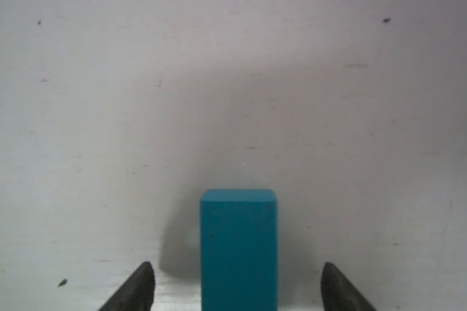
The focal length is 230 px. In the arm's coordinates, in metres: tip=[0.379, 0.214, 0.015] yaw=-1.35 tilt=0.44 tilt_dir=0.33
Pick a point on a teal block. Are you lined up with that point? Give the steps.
Teal block: pixel (239, 260)
Spot straight below the gripper: (233, 276)
Gap right in the image ≈ 0.002 m
Gap up in the image ≈ 0.011 m
Image right, in the arm's axes = (cos(yaw), sin(yaw)) = (cos(-1.35), sin(-1.35)) = (0.219, -0.976)
Image up, in the arm's axes = (-sin(yaw), cos(yaw)) = (0.976, 0.219)
Move = gap right × image right + gap up × image up = 0.002 × (0.219, -0.976) + 0.011 × (0.976, 0.219) = (0.011, 0.000) m
Goal = tip + move = (0.379, 0.214) + (0.011, 0.000) = (0.390, 0.214) m
Length of the move = √(0.011² + 0.000²) = 0.011 m
Lined up (within 0.02 m)? 0.011 < 0.02, so yes
